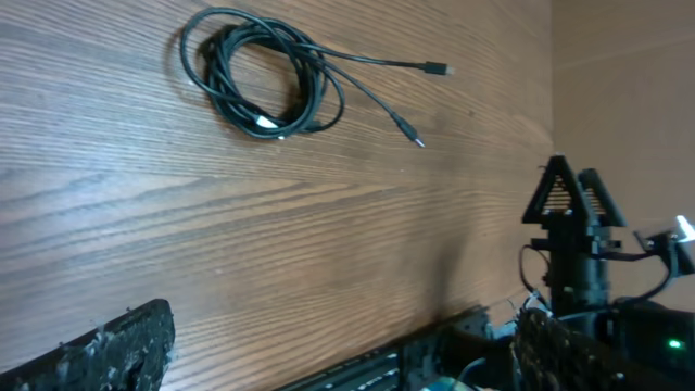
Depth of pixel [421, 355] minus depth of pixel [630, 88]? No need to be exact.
-0.32 meters
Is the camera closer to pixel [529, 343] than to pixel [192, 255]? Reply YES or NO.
YES
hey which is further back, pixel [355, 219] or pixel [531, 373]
Pixel [355, 219]
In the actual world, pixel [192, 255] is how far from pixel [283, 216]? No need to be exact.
0.09 meters
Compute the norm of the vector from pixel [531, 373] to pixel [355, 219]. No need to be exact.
0.34 meters
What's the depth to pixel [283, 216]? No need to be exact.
0.36 meters
